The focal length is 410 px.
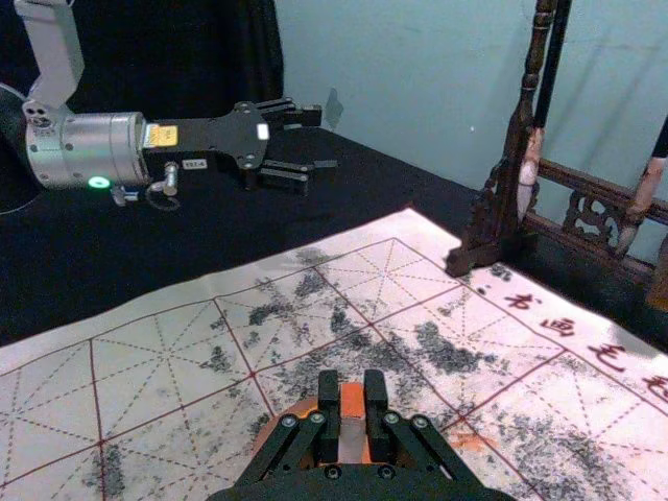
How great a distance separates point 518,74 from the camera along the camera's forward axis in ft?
1.430

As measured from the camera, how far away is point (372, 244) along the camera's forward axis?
1.402 feet

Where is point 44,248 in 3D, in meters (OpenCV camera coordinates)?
(-0.321, -0.002, 0.455)

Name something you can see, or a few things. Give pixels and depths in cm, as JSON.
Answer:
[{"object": "block", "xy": [352, 400], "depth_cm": 15.2}]

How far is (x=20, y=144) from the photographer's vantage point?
28.9 centimetres

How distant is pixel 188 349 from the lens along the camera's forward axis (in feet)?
1.026

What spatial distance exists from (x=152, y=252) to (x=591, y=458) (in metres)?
0.411

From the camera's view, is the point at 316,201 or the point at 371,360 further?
the point at 316,201

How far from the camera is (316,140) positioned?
2.473ft

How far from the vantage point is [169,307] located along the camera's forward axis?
1.167 ft

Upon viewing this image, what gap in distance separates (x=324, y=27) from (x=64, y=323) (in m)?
0.624

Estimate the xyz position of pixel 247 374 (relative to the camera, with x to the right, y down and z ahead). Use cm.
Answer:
(-5.9, 8.7, 28.9)

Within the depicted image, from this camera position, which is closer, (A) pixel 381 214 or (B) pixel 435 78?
(A) pixel 381 214

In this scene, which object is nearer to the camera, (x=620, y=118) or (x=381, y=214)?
(x=620, y=118)

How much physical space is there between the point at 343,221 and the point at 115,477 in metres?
0.323

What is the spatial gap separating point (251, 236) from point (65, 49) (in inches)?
9.68

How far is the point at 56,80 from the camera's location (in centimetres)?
26.1

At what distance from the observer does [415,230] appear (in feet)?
1.463
